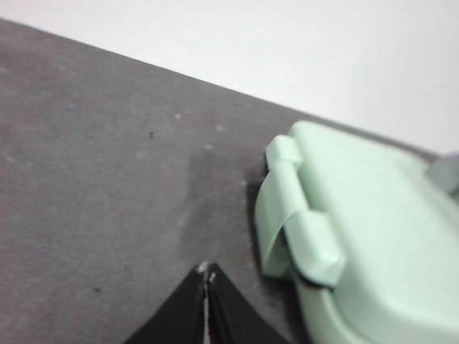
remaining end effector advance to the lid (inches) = 4.5
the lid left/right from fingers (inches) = right: 4.6
